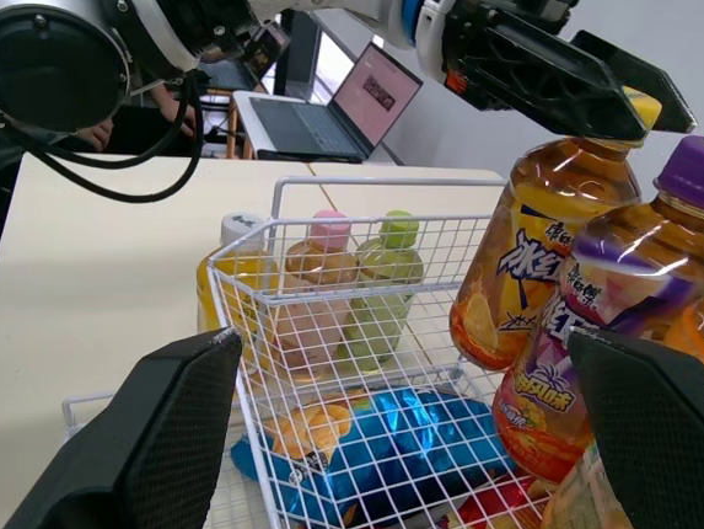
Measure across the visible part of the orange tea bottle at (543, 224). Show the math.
Real span ≈ 14.0 cm
Edges: (453, 340), (609, 142)
Apparent span = √((609 − 453)² + (340 − 142)²) = 252 px
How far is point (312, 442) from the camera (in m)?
0.29
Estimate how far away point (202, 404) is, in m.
0.08
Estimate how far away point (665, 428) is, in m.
0.07
